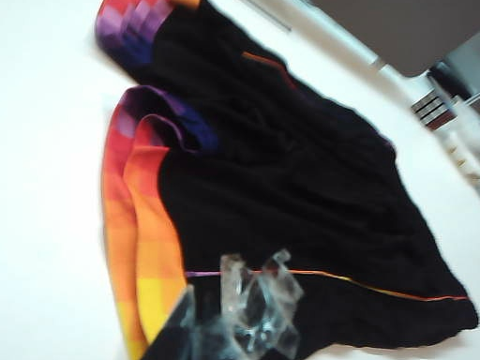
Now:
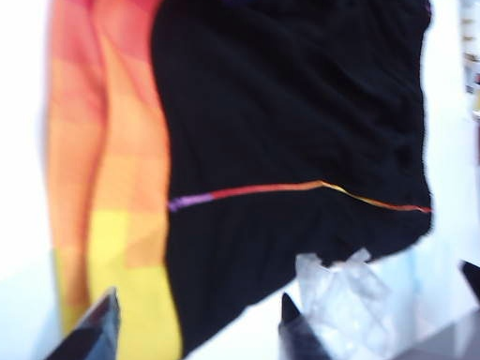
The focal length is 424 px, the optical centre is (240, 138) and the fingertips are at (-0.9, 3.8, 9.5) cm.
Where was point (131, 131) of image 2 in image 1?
[153, 231]
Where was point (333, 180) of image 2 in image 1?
[336, 271]
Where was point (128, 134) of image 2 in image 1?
[151, 232]
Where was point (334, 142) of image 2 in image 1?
[324, 241]
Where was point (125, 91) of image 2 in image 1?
[145, 210]
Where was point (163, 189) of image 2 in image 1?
[180, 265]
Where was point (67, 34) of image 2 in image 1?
[111, 187]
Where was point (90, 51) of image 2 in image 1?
[124, 193]
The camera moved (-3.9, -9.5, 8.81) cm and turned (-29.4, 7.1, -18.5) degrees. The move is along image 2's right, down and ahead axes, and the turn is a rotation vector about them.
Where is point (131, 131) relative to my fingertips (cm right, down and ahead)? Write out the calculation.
Same point in image 1: (153, 231)
Lens distortion: small
With the camera's turn undone = (153, 231) rotated by (29.4, -7.1, 18.5) degrees = (102, -34)
Shift in y = -34 - 131 = -165 px
Pixels from centre = -34 - 138 = -172 px
Depth = (focal length · move down - pixels from centre · move ahead) / shift = (424 · (-9.5) - (-172) · 8.81) / (-165) = (-4028 - (-1515.32)) / (-165) = -2512.68 / (-165) = 15.2 cm
Right of the camera = (x - centre x) · depth / focal length = (131 - 240) · 15.2 / 424 = -3.9 cm
Down from the camera = (y - centre y) · depth / focal length = (131 - 138) · 15.2 / 424 = -0.3 cm
From the fingertips = (right, down, depth) - fingertips = (-3.9, -0.3, 15.2) - (-0.9, 3.8, 9.5) = (-3.0, -4.1, 5.7) cm
Would the fingertips close on that exact spot? no
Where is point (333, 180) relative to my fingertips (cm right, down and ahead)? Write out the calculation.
Same point in image 1: (336, 271)
Lens distortion: small
With the camera's turn undone = (336, 271) rotated by (29.4, -7.1, 18.5) degrees = (269, 65)
Shift in y = 65 - 180 = -115 px
Pixels from centre = 65 - 138 = -73 px
Depth = (focal length · move down - pixels from centre · move ahead) / shift = (424 · (-9.5) - (-73) · 8.81) / (-115) = (-4028 - (-643.13)) / (-115) = -3384.87 / (-115) = 29.4 cm
Right of the camera = (x - centre x) · depth / focal length = (333 - 240) · 29.4 / 424 = 6.4 cm
Down from the camera = (y - centre y) · depth / focal length = (180 - 138) · 29.4 / 424 = 2.9 cm
From the fingertips = (right, down, depth) - fingertips = (6.4, 2.9, 29.4) - (-0.9, 3.8, 9.5) = (7.3, -0.9, 19.9) cm
Would the fingertips close on that exact spot? no
